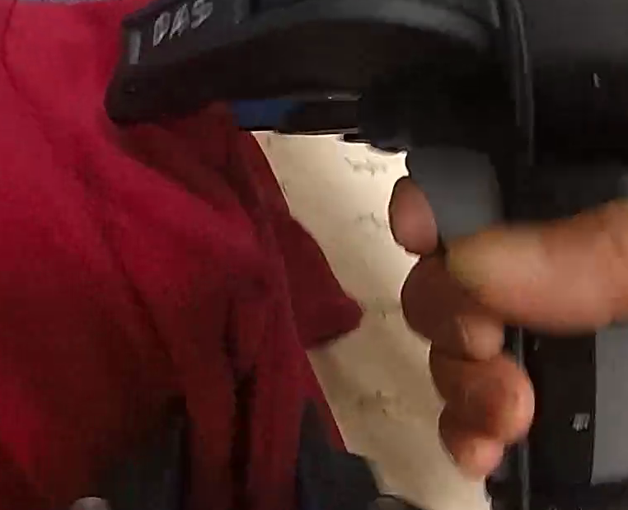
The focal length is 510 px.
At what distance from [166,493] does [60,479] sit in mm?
34

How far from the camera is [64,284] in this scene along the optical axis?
0.367ft

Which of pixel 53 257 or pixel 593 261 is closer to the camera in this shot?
pixel 593 261

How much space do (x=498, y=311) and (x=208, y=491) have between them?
71 millimetres

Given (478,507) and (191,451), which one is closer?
(191,451)

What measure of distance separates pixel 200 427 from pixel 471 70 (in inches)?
3.51

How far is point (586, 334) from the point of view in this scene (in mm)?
86

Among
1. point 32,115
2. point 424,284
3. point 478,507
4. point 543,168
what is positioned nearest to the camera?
point 543,168

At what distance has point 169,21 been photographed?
0.084 metres

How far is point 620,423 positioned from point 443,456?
0.119m

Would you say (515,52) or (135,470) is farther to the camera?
(135,470)

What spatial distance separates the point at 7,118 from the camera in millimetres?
124

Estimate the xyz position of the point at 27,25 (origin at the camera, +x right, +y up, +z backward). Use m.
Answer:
(-0.097, 0.083, -0.145)

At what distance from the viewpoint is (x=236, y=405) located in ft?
0.374

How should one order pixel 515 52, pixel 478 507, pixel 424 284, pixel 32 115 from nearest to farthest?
1. pixel 515 52
2. pixel 424 284
3. pixel 32 115
4. pixel 478 507

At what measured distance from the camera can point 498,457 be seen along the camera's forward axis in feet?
0.317

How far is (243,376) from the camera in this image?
0.117m

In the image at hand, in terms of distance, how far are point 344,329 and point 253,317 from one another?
81mm

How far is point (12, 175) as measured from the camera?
11.6 centimetres

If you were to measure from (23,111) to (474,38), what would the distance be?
0.414 ft

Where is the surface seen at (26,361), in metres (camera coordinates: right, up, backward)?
(-0.066, -0.024, -0.102)

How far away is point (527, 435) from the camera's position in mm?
93

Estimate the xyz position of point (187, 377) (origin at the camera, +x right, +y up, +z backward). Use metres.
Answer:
(-0.028, -0.028, -0.111)
